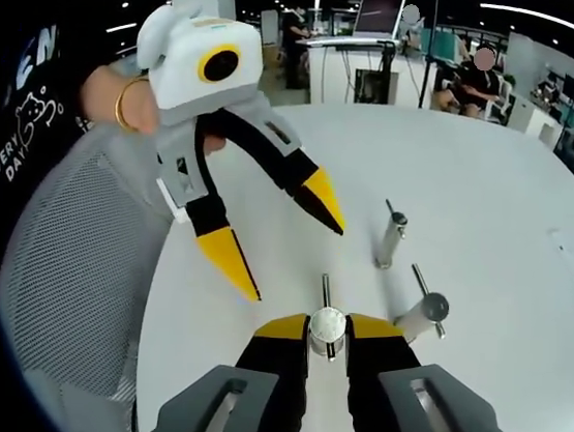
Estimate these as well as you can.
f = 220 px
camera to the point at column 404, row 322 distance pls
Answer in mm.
about 122 millimetres
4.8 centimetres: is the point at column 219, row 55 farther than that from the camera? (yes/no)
yes
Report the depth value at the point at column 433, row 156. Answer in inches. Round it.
about 12 inches
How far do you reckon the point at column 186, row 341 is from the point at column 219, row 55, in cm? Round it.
about 21 centimetres
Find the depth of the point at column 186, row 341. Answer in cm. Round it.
about 16 centimetres
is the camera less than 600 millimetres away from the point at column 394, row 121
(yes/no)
yes
